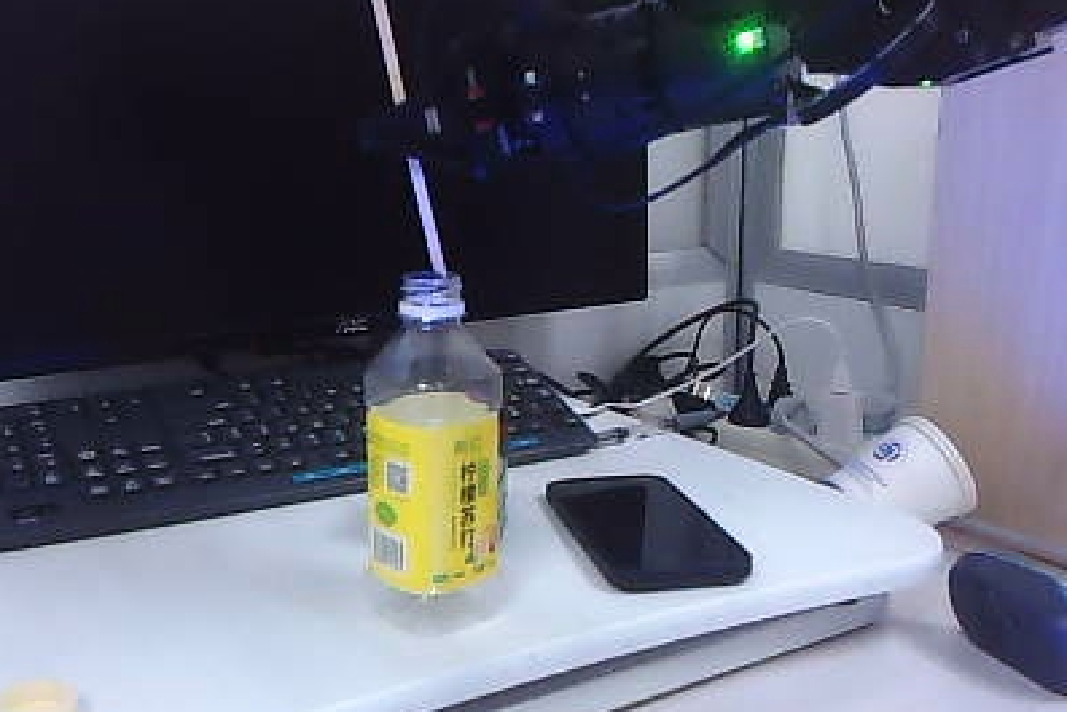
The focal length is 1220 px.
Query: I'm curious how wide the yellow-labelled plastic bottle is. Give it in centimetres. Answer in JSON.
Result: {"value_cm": 6.6}
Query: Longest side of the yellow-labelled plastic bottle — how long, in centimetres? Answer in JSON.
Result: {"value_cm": 15.6}
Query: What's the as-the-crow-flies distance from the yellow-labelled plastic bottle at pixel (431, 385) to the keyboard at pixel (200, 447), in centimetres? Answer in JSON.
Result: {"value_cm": 27.4}
